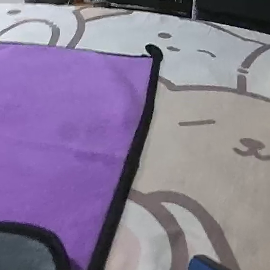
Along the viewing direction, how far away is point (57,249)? around 0.185 meters
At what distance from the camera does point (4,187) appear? around 0.250 meters
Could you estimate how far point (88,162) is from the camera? around 0.278 meters
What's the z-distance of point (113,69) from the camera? around 0.405 meters
